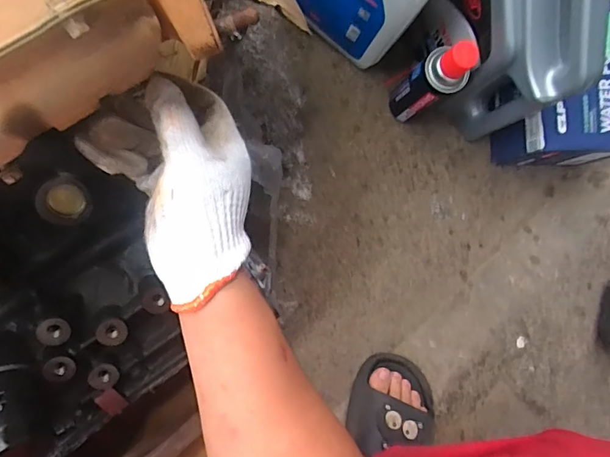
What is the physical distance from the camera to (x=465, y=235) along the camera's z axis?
2.304ft

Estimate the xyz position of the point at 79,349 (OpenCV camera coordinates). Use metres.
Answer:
(-0.189, 0.102, 0.371)

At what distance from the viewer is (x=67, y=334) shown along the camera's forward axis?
0.357 metres

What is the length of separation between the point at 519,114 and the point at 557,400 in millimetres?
424

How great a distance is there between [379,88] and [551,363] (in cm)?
49.2

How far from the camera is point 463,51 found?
504 millimetres

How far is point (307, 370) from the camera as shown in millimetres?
655

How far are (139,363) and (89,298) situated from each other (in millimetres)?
74

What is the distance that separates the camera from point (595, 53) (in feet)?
1.483

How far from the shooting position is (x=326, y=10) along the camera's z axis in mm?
593

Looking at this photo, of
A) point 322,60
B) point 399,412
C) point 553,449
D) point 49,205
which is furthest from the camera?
point 322,60

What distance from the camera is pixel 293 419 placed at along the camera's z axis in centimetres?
28.5

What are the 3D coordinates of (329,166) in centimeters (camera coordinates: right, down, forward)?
(3.7, -9.4, 66.8)

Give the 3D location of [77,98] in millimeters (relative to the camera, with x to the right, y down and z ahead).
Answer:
(-127, -73, 246)

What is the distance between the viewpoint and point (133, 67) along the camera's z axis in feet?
0.823

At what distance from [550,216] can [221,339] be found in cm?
62.3

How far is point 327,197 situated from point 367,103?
15.7 centimetres

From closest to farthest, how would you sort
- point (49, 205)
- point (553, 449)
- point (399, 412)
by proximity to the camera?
point (553, 449) < point (49, 205) < point (399, 412)

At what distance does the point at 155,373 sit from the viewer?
0.408 meters

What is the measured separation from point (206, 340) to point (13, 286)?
20.6 cm

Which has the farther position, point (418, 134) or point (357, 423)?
point (418, 134)

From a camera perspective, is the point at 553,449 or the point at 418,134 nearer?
the point at 553,449

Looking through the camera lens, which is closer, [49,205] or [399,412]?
[49,205]
